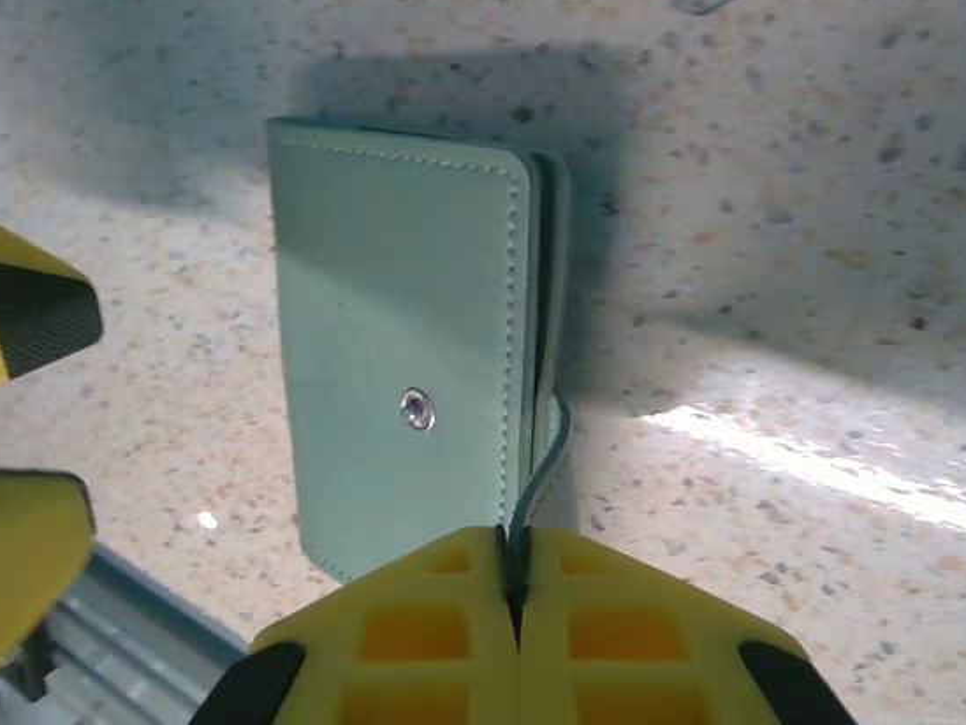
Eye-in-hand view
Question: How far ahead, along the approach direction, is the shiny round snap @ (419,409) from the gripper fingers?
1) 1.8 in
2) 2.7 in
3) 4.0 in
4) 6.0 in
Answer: 1)

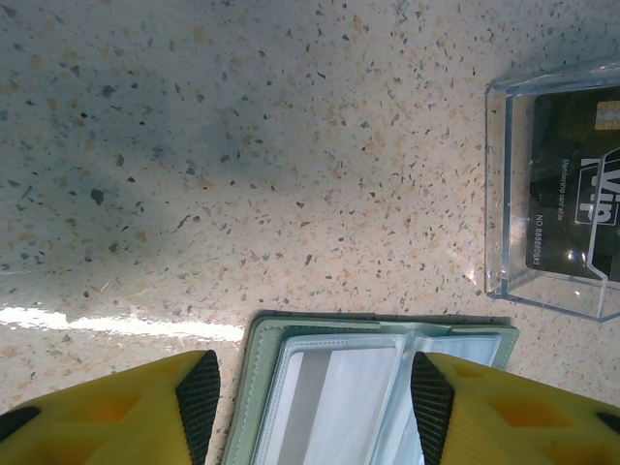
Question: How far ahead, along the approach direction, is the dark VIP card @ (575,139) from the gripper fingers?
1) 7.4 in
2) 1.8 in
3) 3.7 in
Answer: 3)

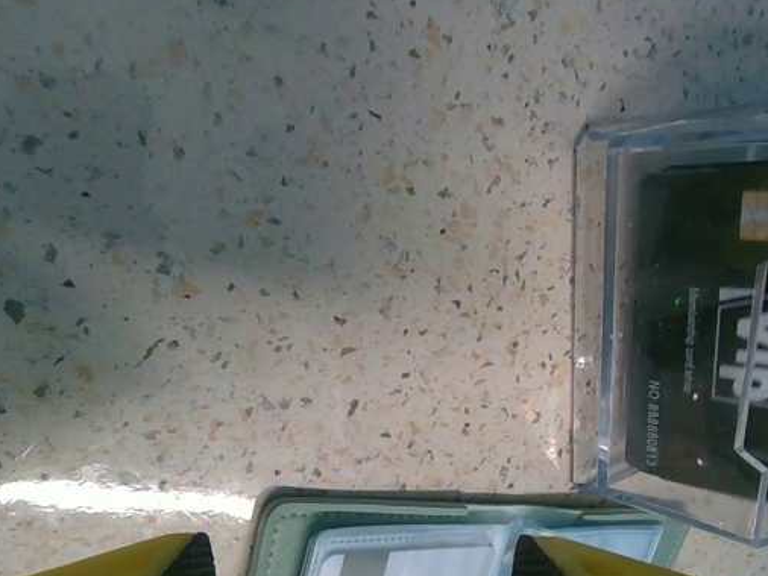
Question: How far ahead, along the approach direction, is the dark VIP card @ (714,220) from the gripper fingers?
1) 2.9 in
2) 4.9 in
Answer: 1)

